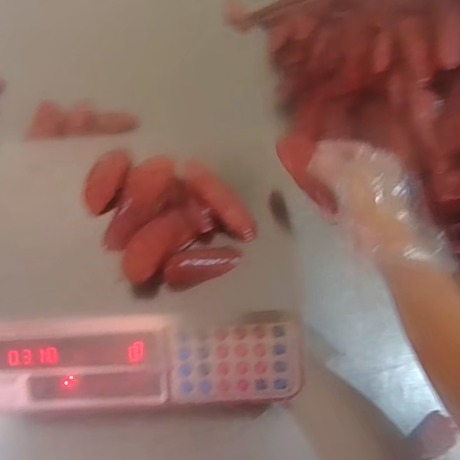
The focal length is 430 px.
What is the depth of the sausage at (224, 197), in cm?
45.5
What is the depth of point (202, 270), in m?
0.413
